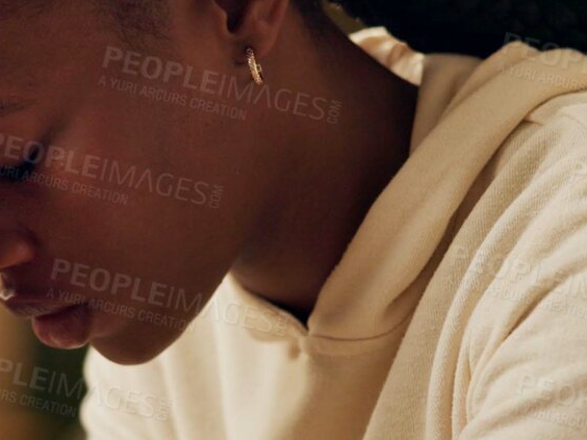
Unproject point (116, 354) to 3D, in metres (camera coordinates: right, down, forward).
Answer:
(-0.12, 0.09, 0.96)

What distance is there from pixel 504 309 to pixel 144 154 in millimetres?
225

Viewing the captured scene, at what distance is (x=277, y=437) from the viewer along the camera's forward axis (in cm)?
102

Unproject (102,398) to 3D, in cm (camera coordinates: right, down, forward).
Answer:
(-16, 15, 127)

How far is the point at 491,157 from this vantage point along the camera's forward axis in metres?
0.93

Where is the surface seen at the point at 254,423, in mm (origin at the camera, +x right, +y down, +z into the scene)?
(-28, 146, 1062)

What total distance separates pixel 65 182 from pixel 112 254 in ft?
0.18

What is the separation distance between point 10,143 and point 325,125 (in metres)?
0.23

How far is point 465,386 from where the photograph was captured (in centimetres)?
85

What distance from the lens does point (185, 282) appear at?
3.02 ft

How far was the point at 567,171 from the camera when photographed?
84cm

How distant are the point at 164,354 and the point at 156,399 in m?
0.04

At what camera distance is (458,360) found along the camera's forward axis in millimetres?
857

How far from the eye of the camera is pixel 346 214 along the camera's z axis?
1004 mm

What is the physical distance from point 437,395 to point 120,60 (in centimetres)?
27

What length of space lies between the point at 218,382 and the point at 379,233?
0.27m

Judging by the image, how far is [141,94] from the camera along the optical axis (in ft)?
2.84

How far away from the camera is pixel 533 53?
978 mm
